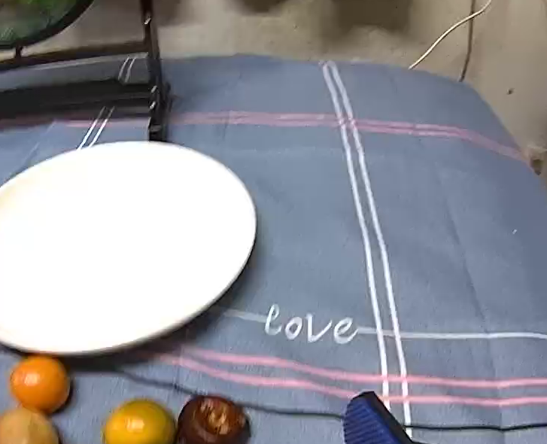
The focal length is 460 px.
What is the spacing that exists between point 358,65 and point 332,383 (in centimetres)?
51.7

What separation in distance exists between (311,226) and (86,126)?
0.331 m

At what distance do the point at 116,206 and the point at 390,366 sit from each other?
0.277 meters

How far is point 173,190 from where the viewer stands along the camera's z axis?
0.424 metres

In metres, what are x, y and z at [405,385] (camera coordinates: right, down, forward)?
(0.093, 0.104, 0.287)

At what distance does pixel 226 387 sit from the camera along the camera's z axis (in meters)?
0.283

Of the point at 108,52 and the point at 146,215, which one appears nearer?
the point at 146,215

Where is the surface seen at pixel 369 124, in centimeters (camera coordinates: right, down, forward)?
(11.6, -11.4, 53.0)

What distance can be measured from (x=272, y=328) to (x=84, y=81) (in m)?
0.395

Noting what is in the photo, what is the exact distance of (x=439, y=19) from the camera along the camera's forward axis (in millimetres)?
1060

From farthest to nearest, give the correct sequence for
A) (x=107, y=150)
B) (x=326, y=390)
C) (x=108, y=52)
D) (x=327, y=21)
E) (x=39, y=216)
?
(x=327, y=21) → (x=108, y=52) → (x=107, y=150) → (x=39, y=216) → (x=326, y=390)

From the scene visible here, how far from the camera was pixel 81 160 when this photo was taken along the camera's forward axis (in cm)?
43.7

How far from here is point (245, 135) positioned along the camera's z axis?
51.7 cm

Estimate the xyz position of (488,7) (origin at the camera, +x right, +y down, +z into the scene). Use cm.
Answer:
(58.9, -55.0, 101.8)

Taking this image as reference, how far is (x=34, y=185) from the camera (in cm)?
41.0

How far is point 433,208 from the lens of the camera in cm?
42.2

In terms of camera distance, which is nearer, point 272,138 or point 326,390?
point 326,390

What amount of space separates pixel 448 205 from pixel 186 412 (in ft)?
1.016

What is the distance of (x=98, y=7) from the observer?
1051 mm

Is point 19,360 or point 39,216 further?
point 39,216

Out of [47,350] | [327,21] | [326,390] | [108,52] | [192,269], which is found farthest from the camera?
[327,21]

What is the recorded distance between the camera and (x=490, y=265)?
370 millimetres

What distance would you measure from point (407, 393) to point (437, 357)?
38mm
